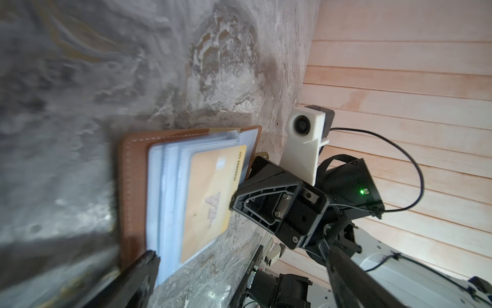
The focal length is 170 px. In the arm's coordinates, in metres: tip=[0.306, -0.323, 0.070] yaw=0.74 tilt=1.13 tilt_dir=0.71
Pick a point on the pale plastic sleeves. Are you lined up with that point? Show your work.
Pale plastic sleeves: pixel (164, 192)
Spot straight below the gripper: (175, 228)
Offset right in the image ≈ -0.002 m
Offset up in the image ≈ 0.029 m
Image right, in the arm's axes = (cos(yaw), sin(yaw)) = (cos(0.74), sin(0.74)) = (0.738, 0.674)
Image up, in the arm's axes = (-sin(yaw), cos(yaw)) = (-0.674, 0.738)
Move = offset right * image right + offset up * image up = -0.002 * (0.738, 0.674) + 0.029 * (-0.674, 0.738) = (-0.021, 0.020) m
New position = tip + move = (0.306, -0.323) + (-0.021, 0.020) = (0.285, -0.303) m
Length of the move = sqrt((-0.021)^2 + 0.020^2) = 0.029 m
Lined up (within 0.02 m)? 0.029 >= 0.02, so no
